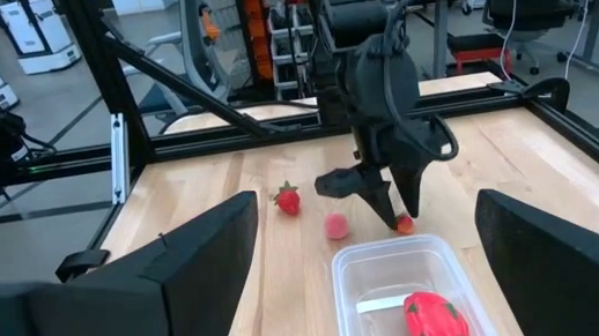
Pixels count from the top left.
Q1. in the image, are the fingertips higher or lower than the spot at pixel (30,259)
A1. Higher.

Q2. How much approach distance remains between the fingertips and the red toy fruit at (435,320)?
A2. 5.8 in.

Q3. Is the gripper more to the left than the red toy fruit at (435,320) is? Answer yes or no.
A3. yes

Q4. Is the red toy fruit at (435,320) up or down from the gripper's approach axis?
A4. Down.

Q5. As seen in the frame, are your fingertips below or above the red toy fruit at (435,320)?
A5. Above.

